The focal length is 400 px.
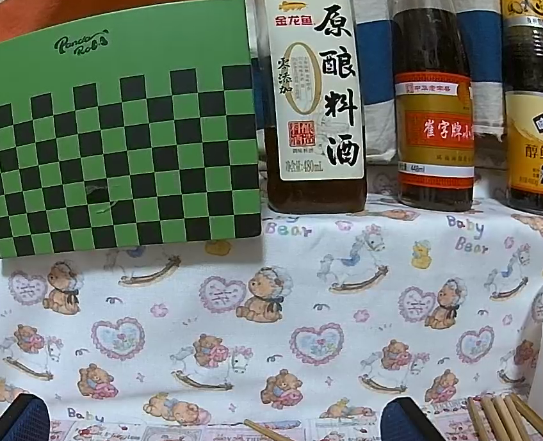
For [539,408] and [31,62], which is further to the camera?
[539,408]

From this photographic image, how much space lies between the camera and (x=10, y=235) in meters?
0.197

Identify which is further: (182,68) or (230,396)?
(230,396)

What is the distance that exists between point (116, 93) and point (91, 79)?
0.055 ft

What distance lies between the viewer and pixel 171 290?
23.5 centimetres

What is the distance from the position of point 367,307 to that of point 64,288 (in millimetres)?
201

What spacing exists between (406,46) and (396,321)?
20.2 cm

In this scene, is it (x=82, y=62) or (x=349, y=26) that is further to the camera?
(x=349, y=26)

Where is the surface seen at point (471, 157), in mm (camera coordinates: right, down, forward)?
(154, -53, 272)

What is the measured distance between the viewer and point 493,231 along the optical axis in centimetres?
25.2

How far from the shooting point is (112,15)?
0.178 metres

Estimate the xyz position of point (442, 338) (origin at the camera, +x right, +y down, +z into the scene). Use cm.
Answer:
(12.9, 8.2, 26.4)

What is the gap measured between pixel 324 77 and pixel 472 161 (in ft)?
0.427

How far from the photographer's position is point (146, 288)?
232 millimetres

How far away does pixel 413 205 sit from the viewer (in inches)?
11.44

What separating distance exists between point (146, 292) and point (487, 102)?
31.6 cm

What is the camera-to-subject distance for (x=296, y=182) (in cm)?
26.6

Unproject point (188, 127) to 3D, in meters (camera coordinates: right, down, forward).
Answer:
(-0.041, -0.049, 0.197)

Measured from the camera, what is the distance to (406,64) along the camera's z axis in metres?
0.271

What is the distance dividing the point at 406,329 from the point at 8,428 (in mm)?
250

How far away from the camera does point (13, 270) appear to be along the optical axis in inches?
8.61
